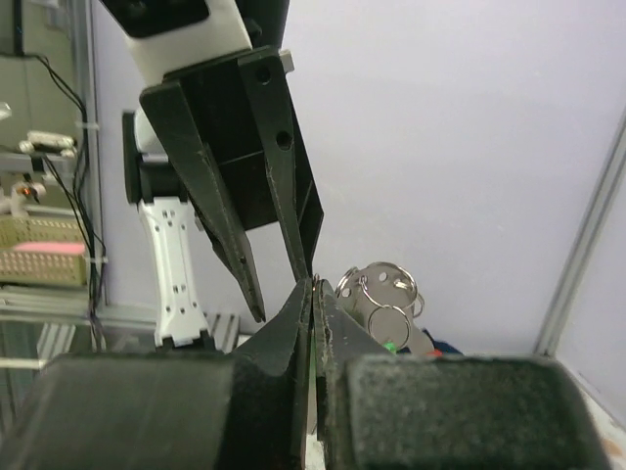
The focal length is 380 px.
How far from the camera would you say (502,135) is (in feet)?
2.453

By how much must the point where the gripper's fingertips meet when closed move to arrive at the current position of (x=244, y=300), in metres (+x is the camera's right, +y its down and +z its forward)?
(-0.158, 0.115, 0.692)

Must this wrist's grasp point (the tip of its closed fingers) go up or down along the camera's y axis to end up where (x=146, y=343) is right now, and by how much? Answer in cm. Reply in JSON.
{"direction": "down", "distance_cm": 18.9}

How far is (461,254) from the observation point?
0.827 metres

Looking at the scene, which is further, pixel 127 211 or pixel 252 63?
pixel 127 211

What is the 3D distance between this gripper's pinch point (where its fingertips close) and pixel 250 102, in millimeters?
99

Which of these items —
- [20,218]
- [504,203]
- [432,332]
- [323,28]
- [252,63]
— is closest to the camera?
[252,63]

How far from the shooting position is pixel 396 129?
2.407ft

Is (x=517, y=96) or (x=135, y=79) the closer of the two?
(x=135, y=79)

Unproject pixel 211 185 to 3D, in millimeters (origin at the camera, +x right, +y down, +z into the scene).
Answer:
(-52, -27, 191)

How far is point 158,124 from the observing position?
18.5 centimetres

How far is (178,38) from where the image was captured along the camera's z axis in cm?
18.5

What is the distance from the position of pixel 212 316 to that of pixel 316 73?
0.538 metres

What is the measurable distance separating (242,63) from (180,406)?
181 mm

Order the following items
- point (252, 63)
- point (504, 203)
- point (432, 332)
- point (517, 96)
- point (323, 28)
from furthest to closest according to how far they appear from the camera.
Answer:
point (432, 332)
point (504, 203)
point (517, 96)
point (323, 28)
point (252, 63)

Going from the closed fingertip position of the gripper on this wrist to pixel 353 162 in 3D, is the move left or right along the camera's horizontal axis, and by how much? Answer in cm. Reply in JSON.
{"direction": "right", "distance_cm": 7.3}

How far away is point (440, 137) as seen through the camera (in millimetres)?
743

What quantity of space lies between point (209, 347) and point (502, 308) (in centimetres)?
68.2

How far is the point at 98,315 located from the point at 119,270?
100mm

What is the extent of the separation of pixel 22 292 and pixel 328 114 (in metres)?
0.756

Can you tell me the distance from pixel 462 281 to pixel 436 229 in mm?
141

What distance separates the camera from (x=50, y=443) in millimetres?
30

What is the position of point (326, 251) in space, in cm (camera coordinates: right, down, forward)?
(2.0, 2.5, 80.9)

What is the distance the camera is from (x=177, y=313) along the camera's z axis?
495 millimetres

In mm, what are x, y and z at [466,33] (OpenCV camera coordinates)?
(270, -371, 684)

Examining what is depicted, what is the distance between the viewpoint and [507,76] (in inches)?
28.03

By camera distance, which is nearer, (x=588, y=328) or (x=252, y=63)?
(x=252, y=63)
